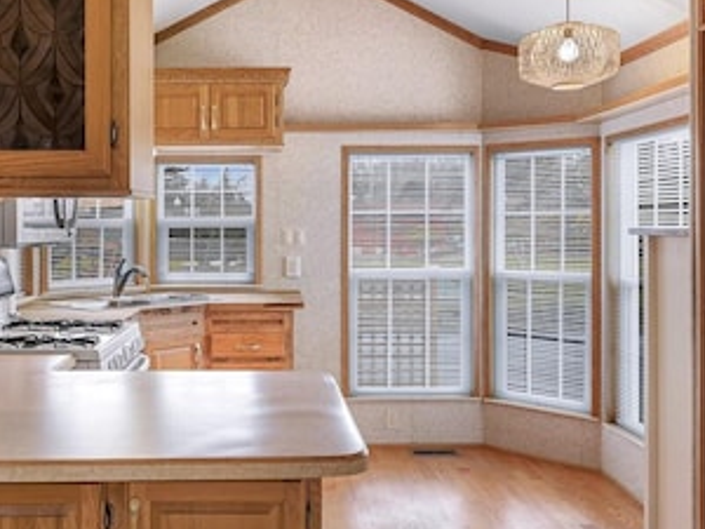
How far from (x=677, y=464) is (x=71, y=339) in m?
2.12

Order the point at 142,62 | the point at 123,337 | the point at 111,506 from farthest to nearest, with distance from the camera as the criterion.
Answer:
the point at 123,337, the point at 142,62, the point at 111,506

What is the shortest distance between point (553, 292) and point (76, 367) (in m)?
3.24

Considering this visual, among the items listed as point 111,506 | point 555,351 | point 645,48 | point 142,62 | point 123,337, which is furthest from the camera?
point 555,351

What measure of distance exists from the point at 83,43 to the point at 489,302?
13.1 ft

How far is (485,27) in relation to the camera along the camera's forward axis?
17.3 feet

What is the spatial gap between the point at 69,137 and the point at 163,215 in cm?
355

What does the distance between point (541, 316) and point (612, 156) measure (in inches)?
42.6

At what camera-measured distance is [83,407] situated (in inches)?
79.4

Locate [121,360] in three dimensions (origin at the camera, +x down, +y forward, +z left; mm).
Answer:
(373, 3305, 901)

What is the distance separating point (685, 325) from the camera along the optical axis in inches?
114

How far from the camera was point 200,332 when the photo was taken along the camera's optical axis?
15.8 feet

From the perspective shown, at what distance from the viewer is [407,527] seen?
13.3 feet

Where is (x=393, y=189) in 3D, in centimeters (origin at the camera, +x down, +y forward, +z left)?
(-49, 560, -26)

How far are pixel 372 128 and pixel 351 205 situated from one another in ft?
1.68

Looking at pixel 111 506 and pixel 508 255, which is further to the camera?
pixel 508 255

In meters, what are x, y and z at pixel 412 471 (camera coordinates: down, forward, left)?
(1.17, 5.00, -0.33)

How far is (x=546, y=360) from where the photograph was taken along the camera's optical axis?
17.6 ft

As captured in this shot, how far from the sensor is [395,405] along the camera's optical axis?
5.57 m

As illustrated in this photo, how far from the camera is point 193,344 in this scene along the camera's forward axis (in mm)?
4691

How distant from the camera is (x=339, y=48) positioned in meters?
5.47

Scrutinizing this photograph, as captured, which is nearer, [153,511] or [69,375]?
[153,511]

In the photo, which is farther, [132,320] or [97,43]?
[132,320]
